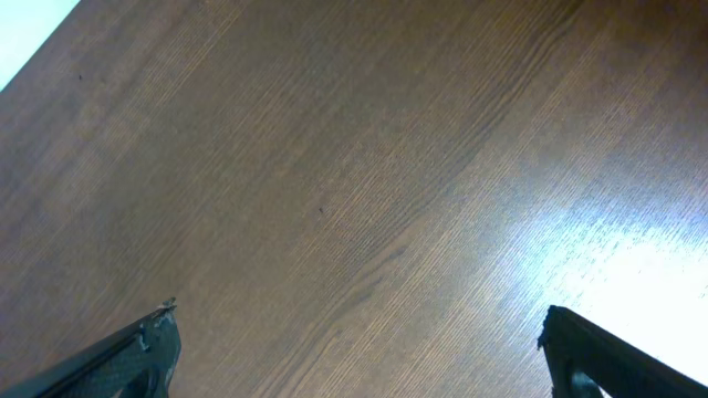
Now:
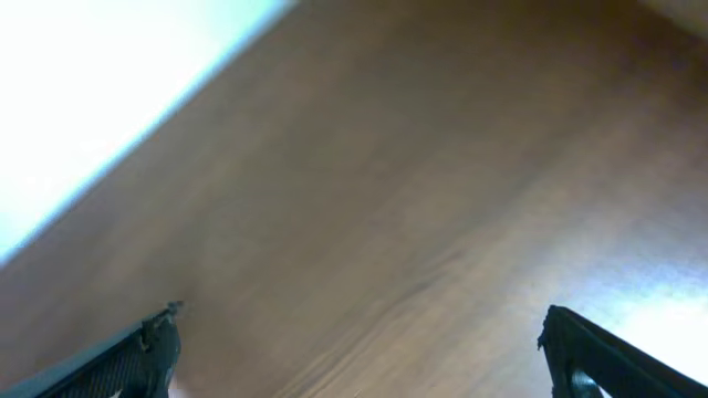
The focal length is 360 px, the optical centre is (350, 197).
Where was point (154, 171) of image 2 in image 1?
[20, 188]
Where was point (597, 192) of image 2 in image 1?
[559, 167]
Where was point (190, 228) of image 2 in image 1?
[82, 257]
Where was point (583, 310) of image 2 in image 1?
[549, 300]
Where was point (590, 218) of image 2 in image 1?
[552, 197]
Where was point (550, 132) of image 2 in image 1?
[505, 99]
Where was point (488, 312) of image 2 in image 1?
[449, 315]
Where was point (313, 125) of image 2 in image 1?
[223, 111]
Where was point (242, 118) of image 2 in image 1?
[130, 108]
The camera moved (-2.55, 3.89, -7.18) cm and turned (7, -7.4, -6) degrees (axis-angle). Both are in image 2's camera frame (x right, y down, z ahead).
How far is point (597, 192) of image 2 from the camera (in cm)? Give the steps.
Match in image 1: (559, 167)
Lens distortion: small
Without the rotation = (559, 167) rotated by (-7, 7.4, 6) degrees = (627, 237)
Disparity in y = 237 − 192 = 45 px
Pixels from centre = 237 − 197 = 40 px
Depth = (focal length × move down − pixels from centre × move ahead) / disparity = (360 × 3.89 − 40 × (-7.18)) / 45 = (1400.4 − (-287.2)) / 45 = 1687.6 / 45 = 37.5 cm
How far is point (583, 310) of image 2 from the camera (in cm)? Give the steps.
Match in image 1: (549, 300)
Lens distortion: small
Without the rotation = (549, 300) rotated by (-7, 7.4, 6) degrees = (611, 387)
Disparity in y = 387 − 310 = 77 px
Pixels from centre = 387 − 197 = 190 px
Depth = (focal length × move down − pixels from centre × move ahead) / disparity = (360 × 3.89 − 190 × (-7.18)) / 77 = (1400.4 − (-1364.2)) / 77 = 2764.6 / 77 = 35.9 cm
